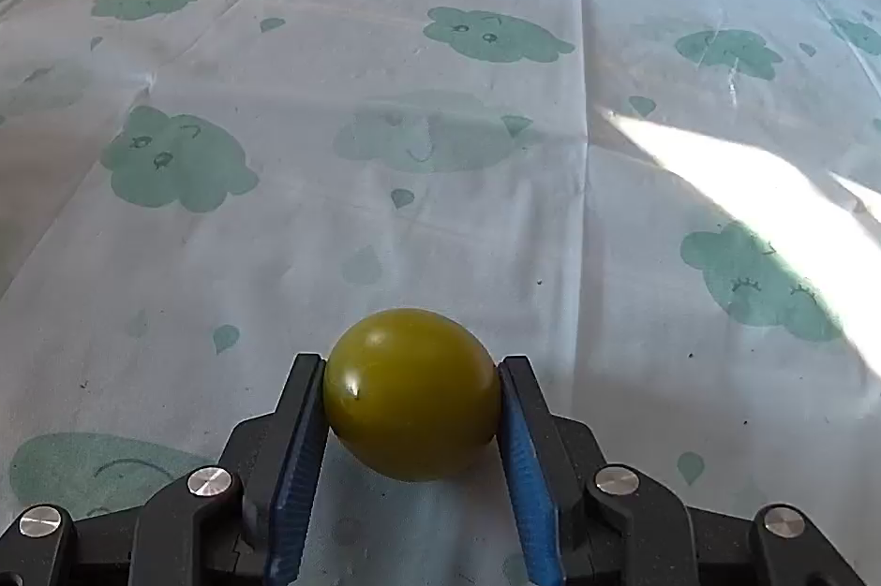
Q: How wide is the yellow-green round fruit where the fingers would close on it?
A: 3.4 centimeters.
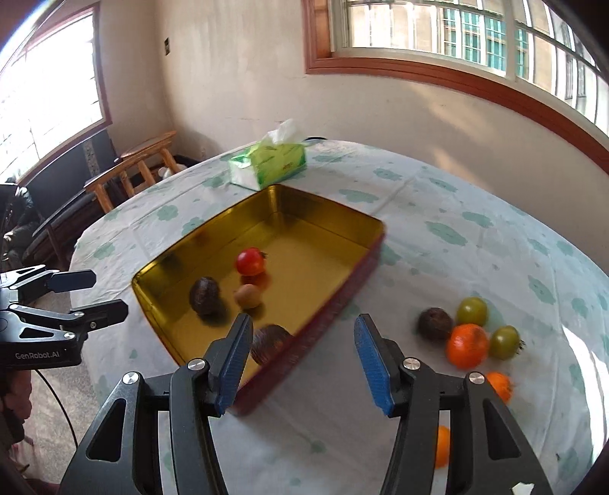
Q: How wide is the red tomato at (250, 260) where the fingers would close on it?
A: 3.2 centimeters.
